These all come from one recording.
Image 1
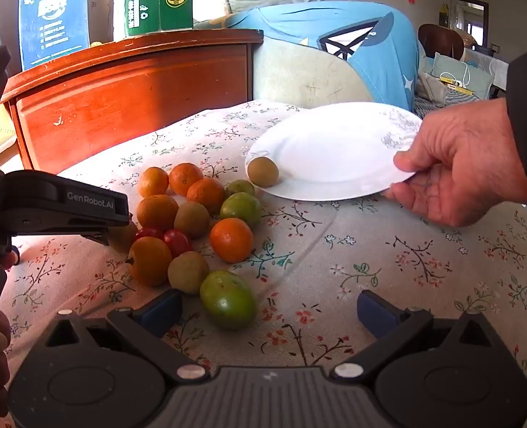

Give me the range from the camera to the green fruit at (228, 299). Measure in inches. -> approx. 5.1 inches
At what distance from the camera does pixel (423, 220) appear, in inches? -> approx. 8.5 inches
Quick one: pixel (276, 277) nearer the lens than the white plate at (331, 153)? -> yes
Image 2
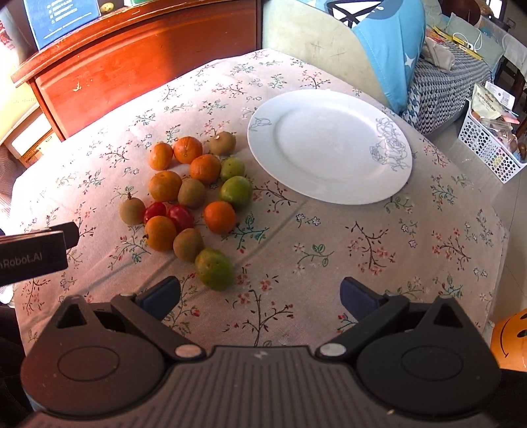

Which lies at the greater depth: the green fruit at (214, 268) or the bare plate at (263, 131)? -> the bare plate
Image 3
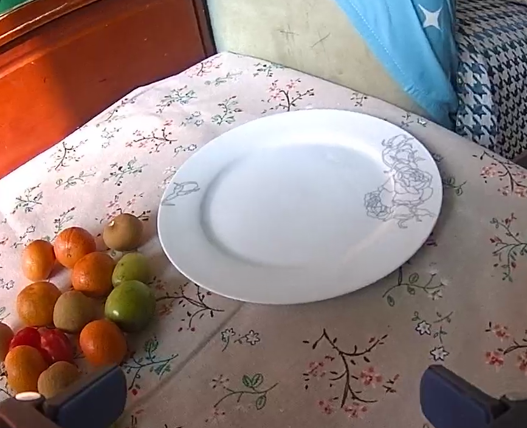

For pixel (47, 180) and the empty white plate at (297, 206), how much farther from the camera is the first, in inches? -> approx. 4.4 inches
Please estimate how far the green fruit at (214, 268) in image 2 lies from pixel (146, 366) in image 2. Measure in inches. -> approx. 5.3 inches
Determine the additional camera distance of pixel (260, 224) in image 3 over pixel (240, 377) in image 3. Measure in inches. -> approx. 3.2 inches
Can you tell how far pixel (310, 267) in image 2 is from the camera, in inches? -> approx. 8.1 inches
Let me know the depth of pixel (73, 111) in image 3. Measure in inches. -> approx. 19.6 inches
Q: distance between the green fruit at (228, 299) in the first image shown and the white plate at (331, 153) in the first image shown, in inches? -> approx. 7.6 inches
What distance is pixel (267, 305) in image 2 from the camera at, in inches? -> approx. 7.4 inches
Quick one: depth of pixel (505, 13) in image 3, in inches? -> approx. 19.7 inches
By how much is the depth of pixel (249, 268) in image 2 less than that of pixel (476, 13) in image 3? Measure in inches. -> 10.7 inches
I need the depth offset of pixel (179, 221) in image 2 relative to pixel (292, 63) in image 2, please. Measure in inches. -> approx. -7.0 inches
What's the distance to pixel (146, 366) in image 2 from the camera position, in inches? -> approx. 1.8 inches
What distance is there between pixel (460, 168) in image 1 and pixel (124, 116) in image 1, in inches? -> approx. 17.5 inches
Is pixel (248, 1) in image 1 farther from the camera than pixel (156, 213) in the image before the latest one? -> yes
